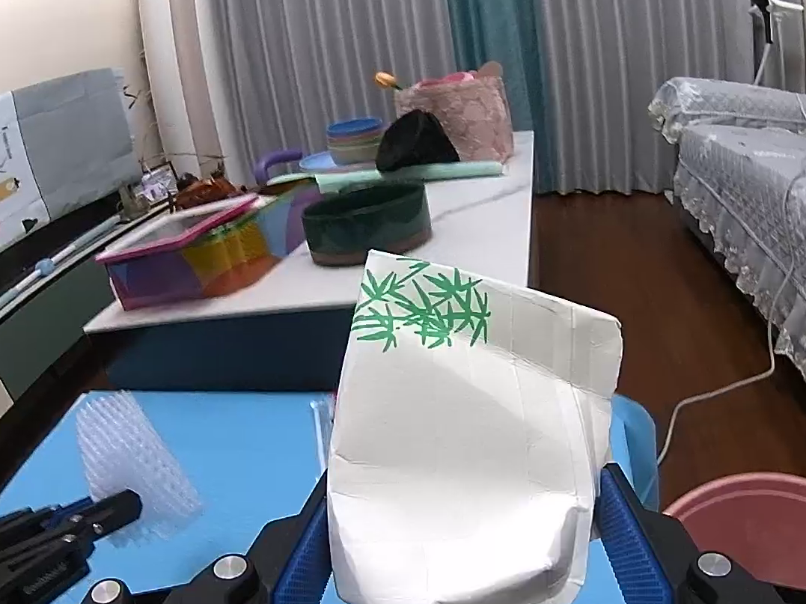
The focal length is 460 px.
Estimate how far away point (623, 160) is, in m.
1.949
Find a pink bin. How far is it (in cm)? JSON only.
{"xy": [789, 529], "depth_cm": 32.7}
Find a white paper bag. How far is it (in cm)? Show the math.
Position in the image: (472, 418)
Edges: (332, 442), (595, 492)
Span in the image = sqrt((595 - 332)^2 + (492 - 442)^2) = 268 px
True span: about 6.4 cm
Distance from the camera = focal length * true span / span in the image = 460 * 6.4 / 268 = 11.0 cm
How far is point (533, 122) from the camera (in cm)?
188.5
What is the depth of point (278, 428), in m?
0.415
